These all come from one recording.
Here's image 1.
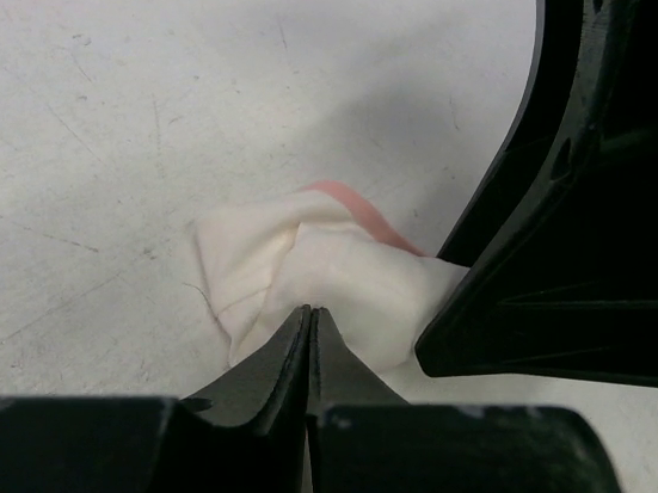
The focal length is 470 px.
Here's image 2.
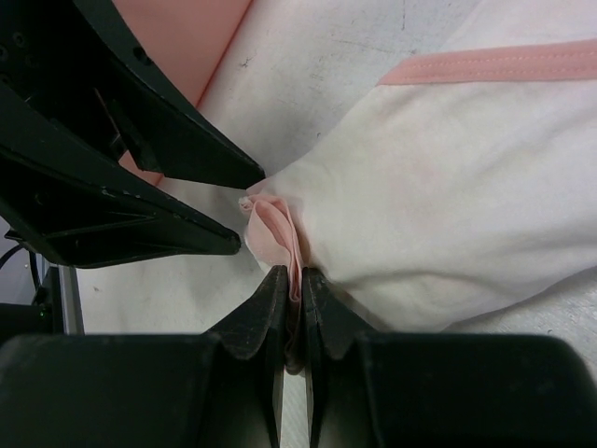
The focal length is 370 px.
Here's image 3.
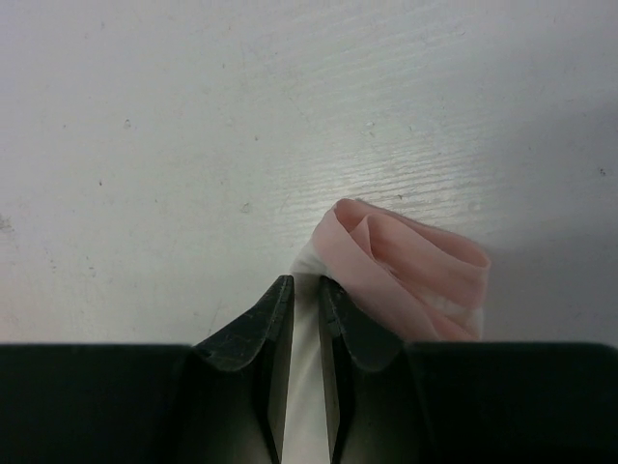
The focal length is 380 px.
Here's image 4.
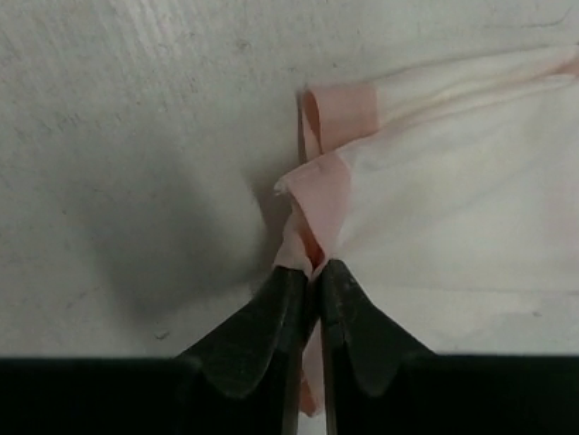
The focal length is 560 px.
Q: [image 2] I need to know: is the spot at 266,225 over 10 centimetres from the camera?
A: yes
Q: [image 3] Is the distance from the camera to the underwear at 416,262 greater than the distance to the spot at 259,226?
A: no
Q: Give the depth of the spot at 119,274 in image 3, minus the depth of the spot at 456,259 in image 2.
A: 10.7 centimetres
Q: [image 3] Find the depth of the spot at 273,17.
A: roughly 15.3 centimetres
